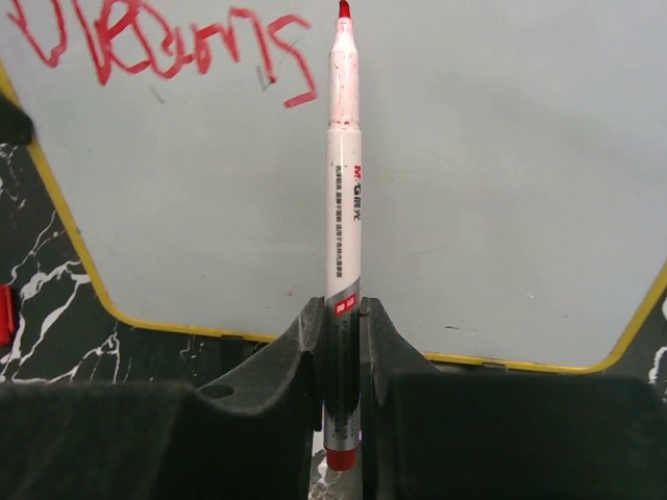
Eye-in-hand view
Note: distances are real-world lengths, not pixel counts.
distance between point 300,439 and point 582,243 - 0.170 m
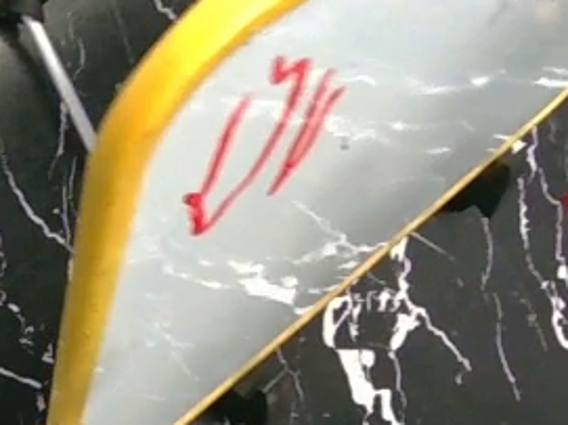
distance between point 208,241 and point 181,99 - 0.057 m
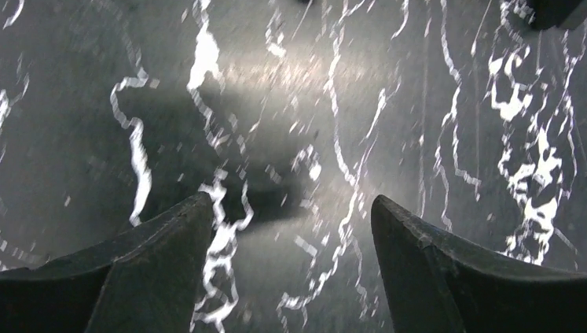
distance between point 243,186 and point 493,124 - 0.162 m
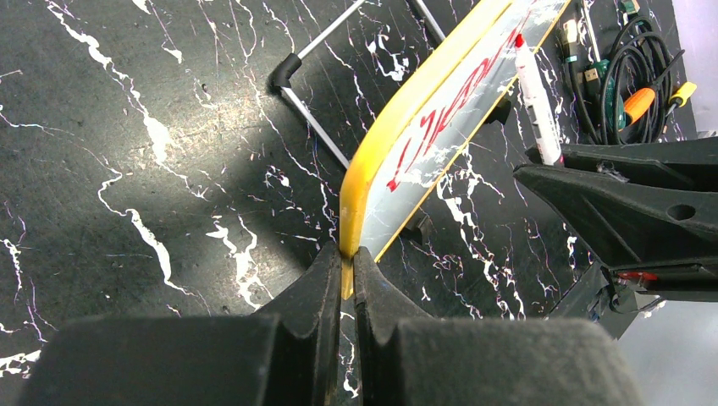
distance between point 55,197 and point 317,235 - 0.159 m
